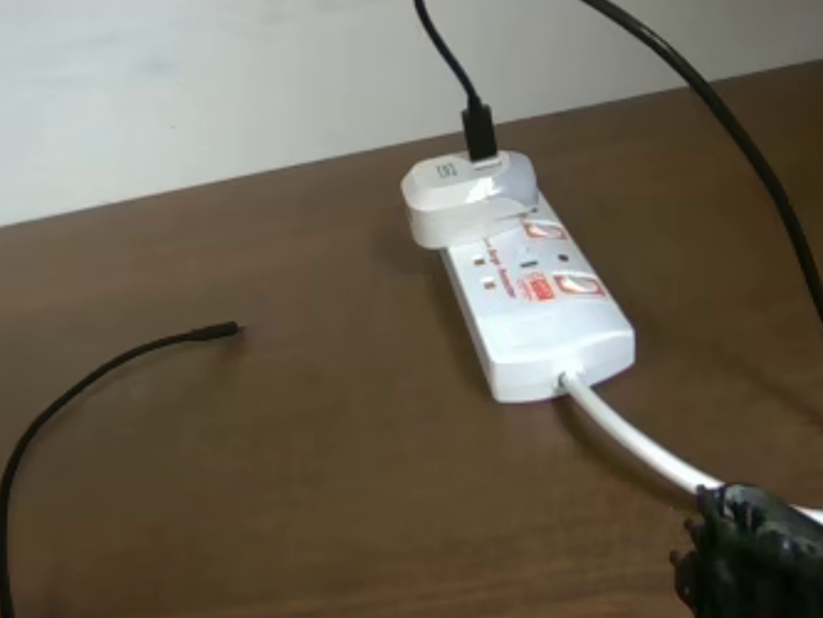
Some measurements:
> How far would the fingers have to move in a straight line to touch the white adapter at 547,325?
A: 816 millimeters B: 272 millimeters C: 1413 millimeters D: 471 millimeters
B: 272 millimeters
